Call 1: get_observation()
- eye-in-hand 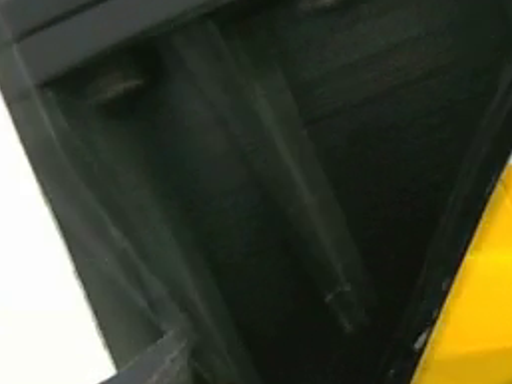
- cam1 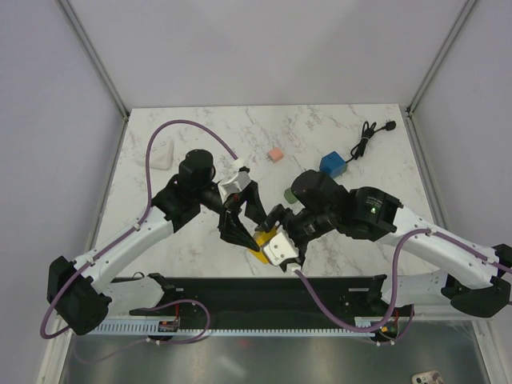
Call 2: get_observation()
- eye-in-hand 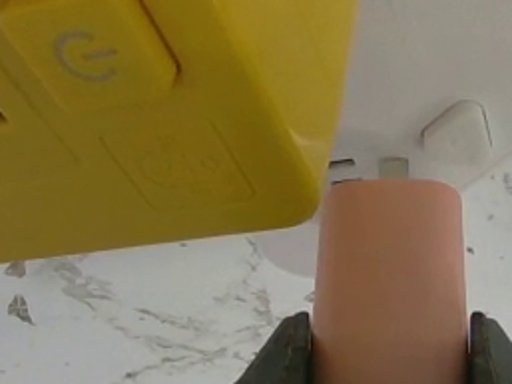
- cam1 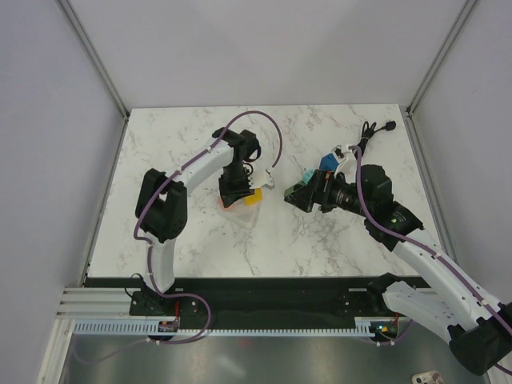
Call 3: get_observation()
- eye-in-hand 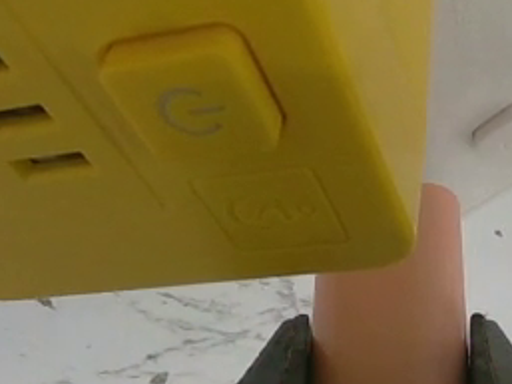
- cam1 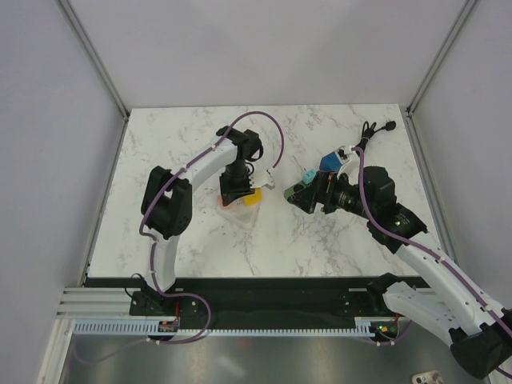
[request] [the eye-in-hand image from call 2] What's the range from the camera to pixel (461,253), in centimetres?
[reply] Close to 13.9 centimeters.
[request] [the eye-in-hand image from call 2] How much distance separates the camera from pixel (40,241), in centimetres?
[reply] Estimated at 9.7 centimeters.
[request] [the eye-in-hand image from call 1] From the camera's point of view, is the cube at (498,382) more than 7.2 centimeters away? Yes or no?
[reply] Yes
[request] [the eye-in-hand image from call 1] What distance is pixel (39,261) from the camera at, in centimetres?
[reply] Looks like 49.2 centimeters.
